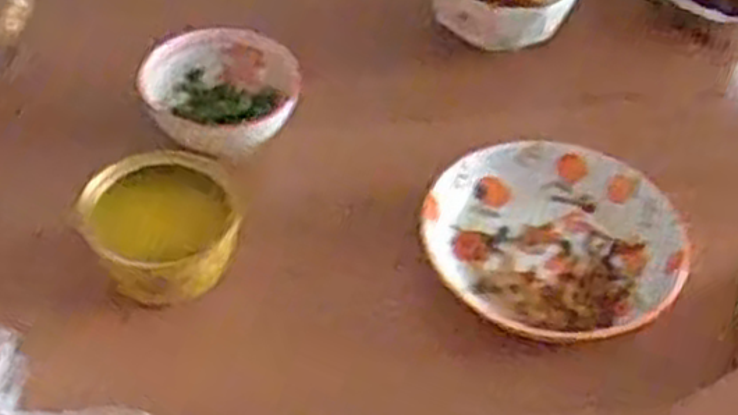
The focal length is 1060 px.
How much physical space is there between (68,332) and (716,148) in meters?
0.515

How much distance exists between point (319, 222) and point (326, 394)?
12.8 cm

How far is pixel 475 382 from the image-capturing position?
655 mm

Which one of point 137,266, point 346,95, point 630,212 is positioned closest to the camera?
point 137,266

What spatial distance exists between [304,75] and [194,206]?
177 mm

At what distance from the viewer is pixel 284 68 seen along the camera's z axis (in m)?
0.787

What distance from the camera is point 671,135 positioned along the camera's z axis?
845mm

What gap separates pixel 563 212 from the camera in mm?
739

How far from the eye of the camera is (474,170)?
743 millimetres

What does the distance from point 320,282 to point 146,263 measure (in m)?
0.128

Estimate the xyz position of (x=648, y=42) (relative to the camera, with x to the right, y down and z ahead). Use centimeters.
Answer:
(22.6, -13.4, 84.6)

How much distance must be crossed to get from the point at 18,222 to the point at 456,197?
321 millimetres

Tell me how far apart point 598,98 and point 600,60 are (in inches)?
1.19

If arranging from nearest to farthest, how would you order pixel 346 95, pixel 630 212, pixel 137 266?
pixel 137 266 → pixel 630 212 → pixel 346 95

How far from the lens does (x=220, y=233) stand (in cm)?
68.2

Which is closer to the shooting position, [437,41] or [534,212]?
[534,212]

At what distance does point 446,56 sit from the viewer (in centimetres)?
83.9

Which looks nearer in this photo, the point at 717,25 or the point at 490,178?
the point at 490,178

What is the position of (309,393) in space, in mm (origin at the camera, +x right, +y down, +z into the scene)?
(-37, 117, 674)

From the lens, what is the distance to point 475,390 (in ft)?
2.125

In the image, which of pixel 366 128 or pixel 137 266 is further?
pixel 366 128

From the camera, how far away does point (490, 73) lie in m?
0.837

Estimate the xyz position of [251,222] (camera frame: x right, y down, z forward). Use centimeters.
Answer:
(-8.1, 1.0, 73.3)
